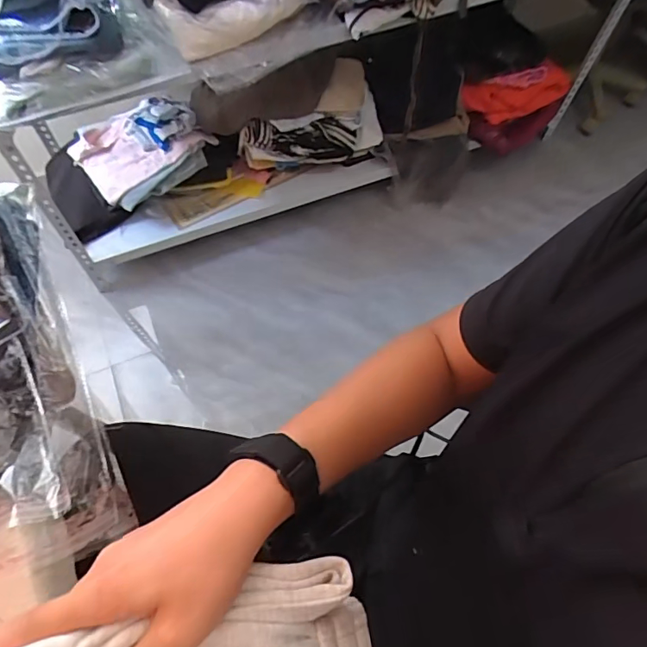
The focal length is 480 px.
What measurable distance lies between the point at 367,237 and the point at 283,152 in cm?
35.5

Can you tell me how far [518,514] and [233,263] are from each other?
3.909 ft

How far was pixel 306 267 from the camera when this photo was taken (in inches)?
55.52

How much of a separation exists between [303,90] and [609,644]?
1313mm

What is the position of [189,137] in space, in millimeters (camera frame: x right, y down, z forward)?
(-349, -484, 1257)

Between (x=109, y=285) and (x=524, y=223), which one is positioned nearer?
(x=109, y=285)

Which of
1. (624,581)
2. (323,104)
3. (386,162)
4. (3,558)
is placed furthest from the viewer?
(386,162)

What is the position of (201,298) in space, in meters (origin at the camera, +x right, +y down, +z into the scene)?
(-0.341, -0.069, 1.348)

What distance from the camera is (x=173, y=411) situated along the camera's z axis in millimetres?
1230

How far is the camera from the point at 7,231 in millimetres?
483

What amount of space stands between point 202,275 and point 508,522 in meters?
1.187

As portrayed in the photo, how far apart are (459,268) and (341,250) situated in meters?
0.366

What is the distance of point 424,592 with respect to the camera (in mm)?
385

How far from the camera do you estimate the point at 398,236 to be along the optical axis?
1.488m

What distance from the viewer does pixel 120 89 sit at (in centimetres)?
85.1

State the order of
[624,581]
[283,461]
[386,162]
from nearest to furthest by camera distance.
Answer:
[624,581] < [283,461] < [386,162]

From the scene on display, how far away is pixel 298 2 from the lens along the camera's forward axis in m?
0.933

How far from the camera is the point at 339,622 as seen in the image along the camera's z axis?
326mm

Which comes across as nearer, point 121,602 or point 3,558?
point 121,602

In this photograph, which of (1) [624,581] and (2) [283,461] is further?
(2) [283,461]

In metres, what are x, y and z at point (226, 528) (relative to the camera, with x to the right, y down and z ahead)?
(-0.056, 0.119, 0.280)

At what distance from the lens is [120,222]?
1265 mm

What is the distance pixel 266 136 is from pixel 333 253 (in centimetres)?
37.4
